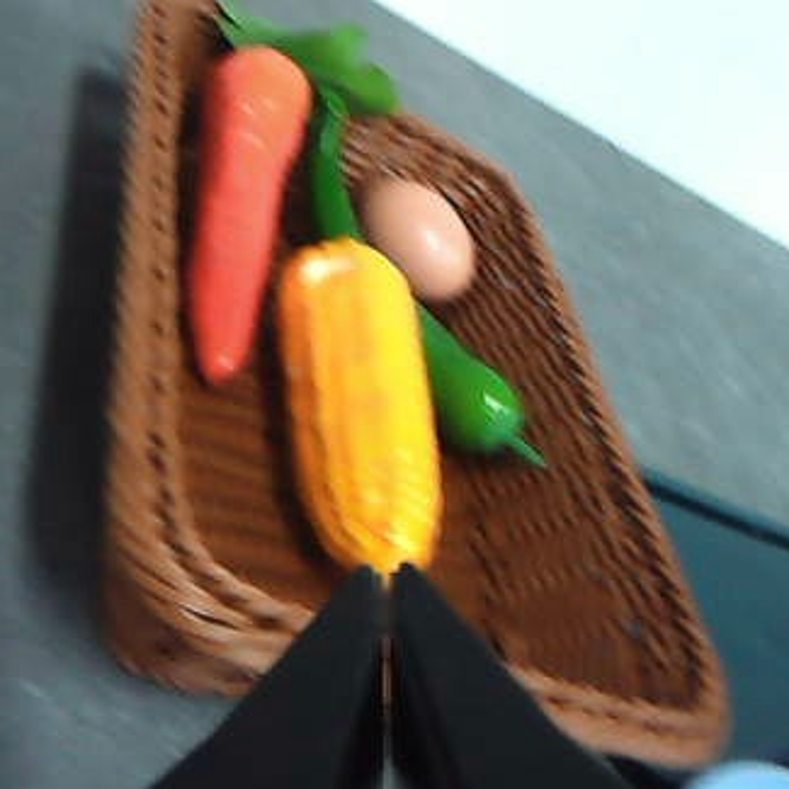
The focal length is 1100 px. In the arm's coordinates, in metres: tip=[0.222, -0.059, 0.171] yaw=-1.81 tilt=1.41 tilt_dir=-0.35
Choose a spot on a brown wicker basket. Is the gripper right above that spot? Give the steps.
Brown wicker basket: pixel (202, 600)
Spot straight below the gripper: below the picture
Gap right in the picture: about 0.012 m
Gap up in the picture: about 0.075 m
Picture right, in the arm's axes = (cos(yaw), sin(yaw)) = (cos(-1.81), sin(-1.81)) = (-0.237, -0.972)
Picture up, in the arm's axes = (-sin(yaw), cos(yaw)) = (0.972, -0.237)
Move = gap right * picture right + gap up * picture up = 0.012 * (-0.237, -0.972) + 0.075 * (0.972, -0.237) = (0.070, -0.029) m
Goal = tip + move = (0.222, -0.059) + (0.070, -0.029) = (0.292, -0.088) m
Length of the move = sqrt(0.070^2 + (-0.029)^2) = 0.076 m
Lined up (within 0.02 m)? 0.076 >= 0.02, so no
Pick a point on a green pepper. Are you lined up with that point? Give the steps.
Green pepper: pixel (469, 401)
Spot straight below the gripper: below the picture
Gap right in the picture: about 0.103 m
Gap up in the picture: about 0.235 m
Picture right, in the arm's axes = (cos(yaw), sin(yaw)) = (cos(-1.81), sin(-1.81)) = (-0.237, -0.972)
Picture up, in the arm's axes = (-sin(yaw), cos(yaw)) = (0.972, -0.237)
Move = gap right * picture right + gap up * picture up = 0.103 * (-0.237, -0.972) + 0.235 * (0.972, -0.237) = (0.204, -0.156) m
Goal = tip + move = (0.222, -0.059) + (0.204, -0.156) = (0.426, -0.215) m
Length of the move = sqrt(0.204^2 + (-0.156)^2) = 0.257 m
Lined up (within 0.02 m)? 0.257 >= 0.02, so no
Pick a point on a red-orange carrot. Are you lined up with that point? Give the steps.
Red-orange carrot: pixel (243, 209)
Spot straight below the gripper: below the picture
Gap right in the picture: about 0.000 m
Gap up in the picture: about 0.256 m
Picture right, in the arm's axes = (cos(yaw), sin(yaw)) = (cos(-1.81), sin(-1.81)) = (-0.237, -0.972)
Picture up, in the arm's axes = (-sin(yaw), cos(yaw)) = (0.972, -0.237)
Move = gap right * picture right + gap up * picture up = 0.000 * (-0.237, -0.972) + 0.256 * (0.972, -0.237) = (0.249, -0.061) m
Goal = tip + move = (0.222, -0.059) + (0.249, -0.061) = (0.471, -0.120) m
Length of the move = sqrt(0.249^2 + (-0.061)^2) = 0.256 m
Lined up (within 0.02 m)? 0.256 >= 0.02, so no
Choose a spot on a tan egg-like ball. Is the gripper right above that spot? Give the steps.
Tan egg-like ball: pixel (426, 239)
Spot straight below the gripper: below the picture
Gap right in the picture: about 0.078 m
Gap up in the picture: about 0.317 m
Picture right, in the arm's axes = (cos(yaw), sin(yaw)) = (cos(-1.81), sin(-1.81)) = (-0.237, -0.972)
Picture up, in the arm's axes = (-sin(yaw), cos(yaw)) = (0.972, -0.237)
Move = gap right * picture right + gap up * picture up = 0.078 * (-0.237, -0.972) + 0.317 * (0.972, -0.237) = (0.290, -0.151) m
Goal = tip + move = (0.222, -0.059) + (0.290, -0.151) = (0.512, -0.210) m
Length of the move = sqrt(0.290^2 + (-0.151)^2) = 0.327 m
Lined up (within 0.02 m)? 0.327 >= 0.02, so no
